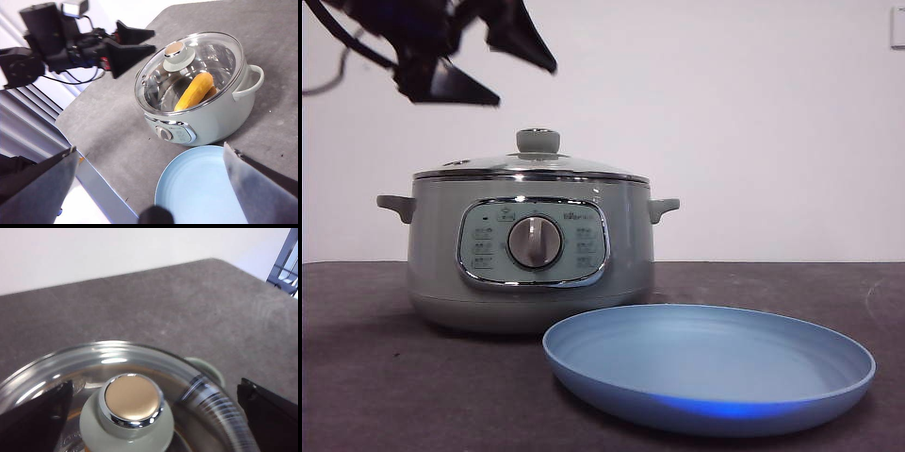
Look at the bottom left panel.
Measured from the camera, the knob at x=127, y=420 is 6.6 inches away.
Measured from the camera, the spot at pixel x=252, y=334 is 24.0 inches away.
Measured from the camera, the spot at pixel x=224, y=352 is 21.1 inches away.
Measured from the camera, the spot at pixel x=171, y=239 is 31.2 inches away.
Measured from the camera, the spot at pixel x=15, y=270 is 21.9 inches away.
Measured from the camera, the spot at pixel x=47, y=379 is 10.3 inches away.
